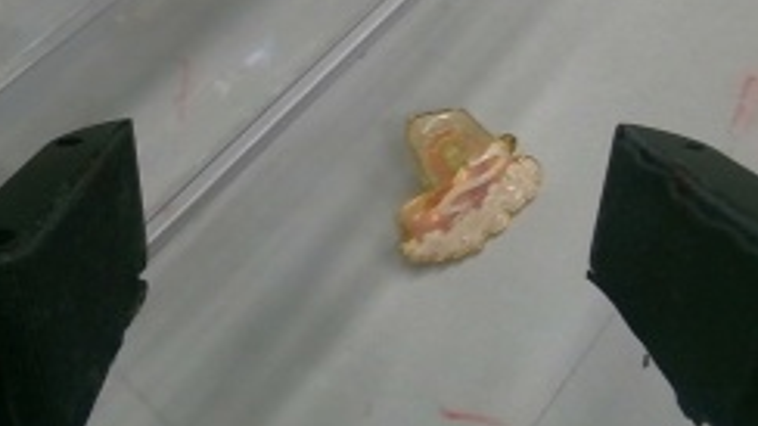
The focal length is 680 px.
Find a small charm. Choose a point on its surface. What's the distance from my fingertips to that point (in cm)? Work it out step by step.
Where the fingertips would meet: pixel (356, 201), depth ≈ 10.8 cm
Small charm: pixel (479, 178), depth ≈ 14.9 cm
Forward = object depth - fingertip depth = 14.9 - 10.8 = 4.1 cm
Right of the fingertips ≈ 2.9 cm
Down from the fingertips ≈ -0.7 cm
Total distance = √(forward² + right² + down²) = √(4.1² + 2.9² + (-0.7)²) = 5.1 cm
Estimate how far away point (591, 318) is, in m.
0.14
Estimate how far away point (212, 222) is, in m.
0.15
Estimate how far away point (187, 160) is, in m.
0.16
